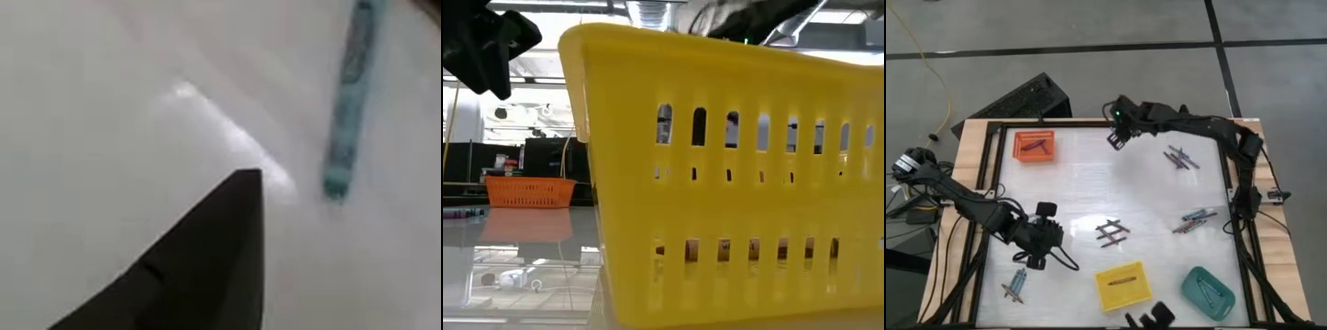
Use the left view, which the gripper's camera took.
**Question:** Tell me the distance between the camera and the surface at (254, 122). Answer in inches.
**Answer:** 10.0

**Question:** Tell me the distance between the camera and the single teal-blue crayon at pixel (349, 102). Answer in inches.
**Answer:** 9.7

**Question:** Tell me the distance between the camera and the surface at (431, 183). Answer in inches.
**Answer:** 9.6

